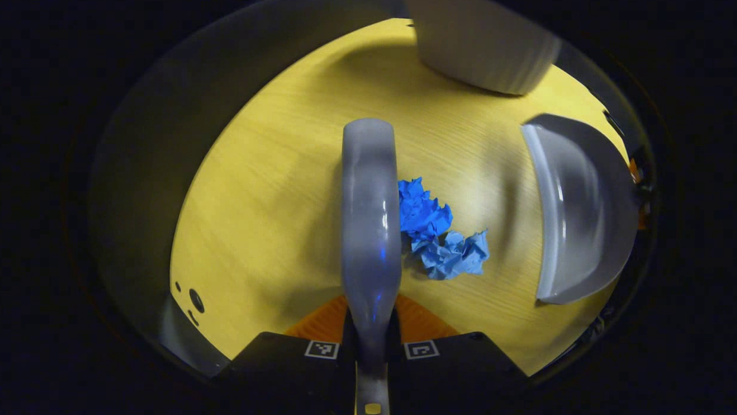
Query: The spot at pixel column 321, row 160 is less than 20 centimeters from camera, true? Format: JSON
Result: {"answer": true}
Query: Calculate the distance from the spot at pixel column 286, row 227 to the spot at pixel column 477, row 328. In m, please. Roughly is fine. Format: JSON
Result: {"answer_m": 0.21}
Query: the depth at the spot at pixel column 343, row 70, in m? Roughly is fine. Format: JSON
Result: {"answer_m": 0.20}
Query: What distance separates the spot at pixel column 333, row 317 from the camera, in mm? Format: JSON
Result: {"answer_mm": 99}
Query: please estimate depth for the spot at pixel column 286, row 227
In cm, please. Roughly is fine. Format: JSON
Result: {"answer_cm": 17}
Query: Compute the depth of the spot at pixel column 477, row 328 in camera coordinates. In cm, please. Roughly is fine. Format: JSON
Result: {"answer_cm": 12}
